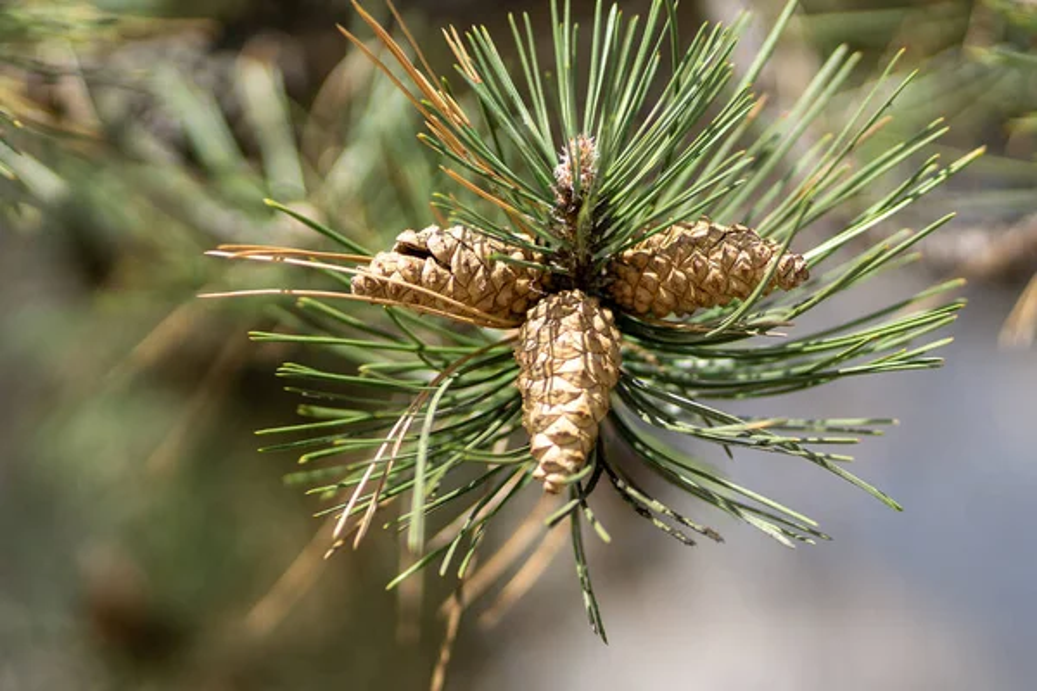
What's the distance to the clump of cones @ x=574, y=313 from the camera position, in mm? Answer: That's 352 mm.
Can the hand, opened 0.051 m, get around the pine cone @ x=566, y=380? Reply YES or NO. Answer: YES
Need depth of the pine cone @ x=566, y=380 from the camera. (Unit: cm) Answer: 33.9 cm from the camera.
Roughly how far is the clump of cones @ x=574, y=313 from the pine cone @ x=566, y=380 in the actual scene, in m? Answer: The distance is about 0.022 m.
